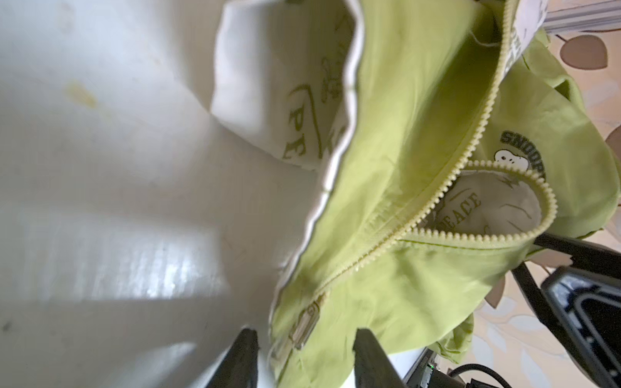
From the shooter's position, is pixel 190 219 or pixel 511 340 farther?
pixel 511 340

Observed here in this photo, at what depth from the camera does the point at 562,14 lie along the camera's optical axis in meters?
0.634

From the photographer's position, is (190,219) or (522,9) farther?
(522,9)

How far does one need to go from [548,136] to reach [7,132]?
371mm

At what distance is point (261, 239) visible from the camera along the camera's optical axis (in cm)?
10.2

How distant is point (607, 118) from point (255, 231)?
34.10 inches

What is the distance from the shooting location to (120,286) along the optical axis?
6.5 centimetres

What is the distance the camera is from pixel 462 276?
0.150 metres

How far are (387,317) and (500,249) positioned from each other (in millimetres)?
76

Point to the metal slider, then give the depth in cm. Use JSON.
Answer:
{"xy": [304, 329], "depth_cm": 9.9}

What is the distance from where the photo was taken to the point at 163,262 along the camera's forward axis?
0.073m

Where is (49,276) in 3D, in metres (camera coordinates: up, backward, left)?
(-0.016, -0.054, 0.055)

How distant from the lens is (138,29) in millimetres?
57

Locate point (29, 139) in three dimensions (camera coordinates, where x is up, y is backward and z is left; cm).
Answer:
(1.0, -4.8, 5.3)

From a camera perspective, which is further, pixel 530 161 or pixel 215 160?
pixel 530 161

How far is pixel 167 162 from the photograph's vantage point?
68 millimetres

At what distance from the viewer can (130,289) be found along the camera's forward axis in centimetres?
6.7

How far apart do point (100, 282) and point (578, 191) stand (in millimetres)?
383
